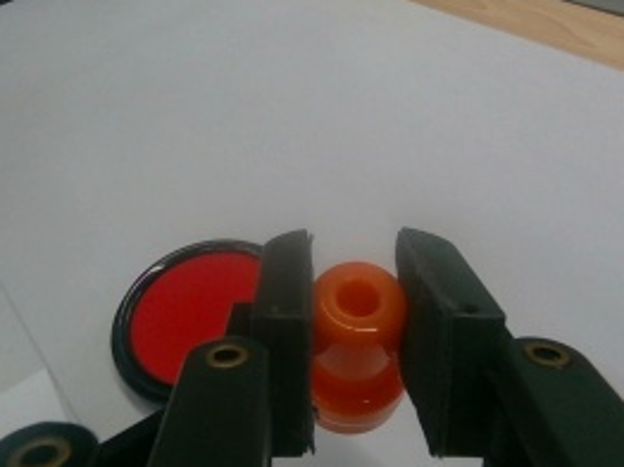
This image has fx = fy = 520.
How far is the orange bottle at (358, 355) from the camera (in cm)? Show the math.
Physical size ≈ 3.2 cm
Edges: (356, 432), (361, 263)
Apparent size = √((361 − 356)² + (432 − 263)²) = 169 px
Distance from the camera = focal length × physical size / apparent size = 520 × 3.2 / 169 = 9.8 cm
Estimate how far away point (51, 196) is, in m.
0.250
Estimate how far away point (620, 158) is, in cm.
22.8
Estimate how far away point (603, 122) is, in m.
0.246
